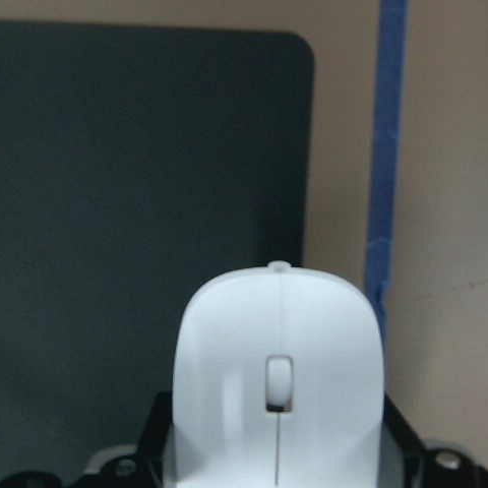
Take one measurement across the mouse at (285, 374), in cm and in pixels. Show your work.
Actual span ≈ 5.8 cm
Opposite edges: (174, 374), (382, 374)
Span in the image = 382 - 174 = 208 px
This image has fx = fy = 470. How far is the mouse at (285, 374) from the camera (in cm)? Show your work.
Distance from the camera = focal length * actual span / span in the image = 470 * 5.8 / 208 = 13.1 cm
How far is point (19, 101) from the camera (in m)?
0.18
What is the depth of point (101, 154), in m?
0.18
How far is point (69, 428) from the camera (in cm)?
20.2
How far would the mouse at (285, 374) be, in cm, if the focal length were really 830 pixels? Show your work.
Distance from the camera = focal length * actual span / span in the image = 830 * 5.8 / 208 = 23.1 cm
